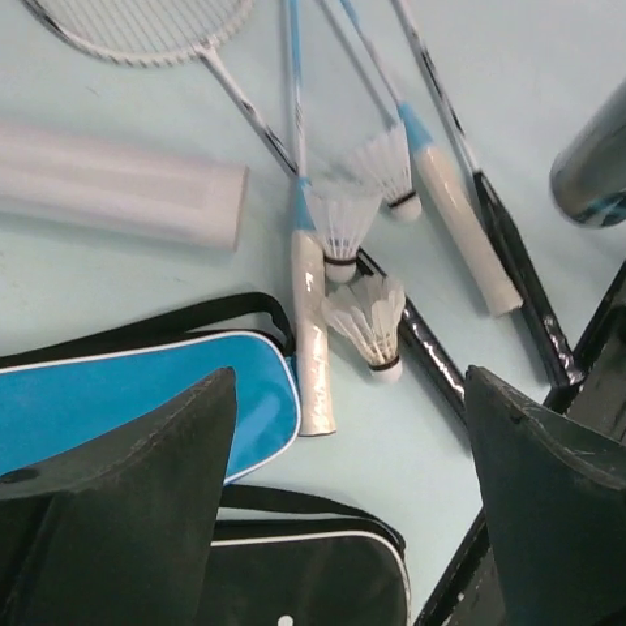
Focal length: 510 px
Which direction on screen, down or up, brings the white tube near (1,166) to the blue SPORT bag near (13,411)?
down
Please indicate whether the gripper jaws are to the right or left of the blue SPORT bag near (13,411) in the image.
right
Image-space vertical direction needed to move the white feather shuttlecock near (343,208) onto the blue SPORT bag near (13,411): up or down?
down
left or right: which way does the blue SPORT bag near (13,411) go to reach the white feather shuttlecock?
right
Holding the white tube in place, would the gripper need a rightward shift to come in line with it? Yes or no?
no
